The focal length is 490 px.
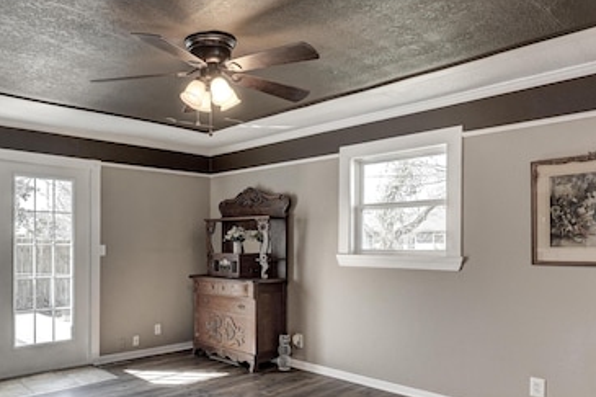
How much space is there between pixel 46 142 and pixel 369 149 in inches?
122

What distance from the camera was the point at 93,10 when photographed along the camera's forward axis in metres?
2.45

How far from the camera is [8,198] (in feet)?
14.1

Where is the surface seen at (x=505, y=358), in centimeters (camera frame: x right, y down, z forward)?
(149, 118, 371)

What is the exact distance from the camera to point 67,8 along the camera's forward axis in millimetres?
2420

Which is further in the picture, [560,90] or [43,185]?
[43,185]

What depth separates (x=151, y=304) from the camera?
17.5 feet

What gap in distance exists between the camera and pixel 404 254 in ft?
14.4

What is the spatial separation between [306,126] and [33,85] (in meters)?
2.52

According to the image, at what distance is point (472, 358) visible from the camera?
12.6ft

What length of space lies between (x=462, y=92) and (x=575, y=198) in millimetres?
1118

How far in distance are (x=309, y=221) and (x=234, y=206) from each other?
1026mm

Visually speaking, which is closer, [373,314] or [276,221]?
[373,314]

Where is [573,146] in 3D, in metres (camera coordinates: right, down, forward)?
(1.79, -0.32, 3.57)

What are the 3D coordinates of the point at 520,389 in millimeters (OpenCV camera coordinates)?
(1573, 1383, 3634)

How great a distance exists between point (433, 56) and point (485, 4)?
647 millimetres

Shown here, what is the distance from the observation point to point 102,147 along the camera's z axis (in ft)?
16.6

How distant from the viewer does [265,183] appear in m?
5.44

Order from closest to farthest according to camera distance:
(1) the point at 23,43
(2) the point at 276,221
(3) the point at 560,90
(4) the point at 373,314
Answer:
(1) the point at 23,43 < (3) the point at 560,90 < (4) the point at 373,314 < (2) the point at 276,221

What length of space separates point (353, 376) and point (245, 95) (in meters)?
2.69

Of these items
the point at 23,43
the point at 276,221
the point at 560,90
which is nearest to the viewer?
the point at 23,43

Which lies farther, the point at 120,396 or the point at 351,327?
the point at 351,327

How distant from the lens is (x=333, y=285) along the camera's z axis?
15.6ft
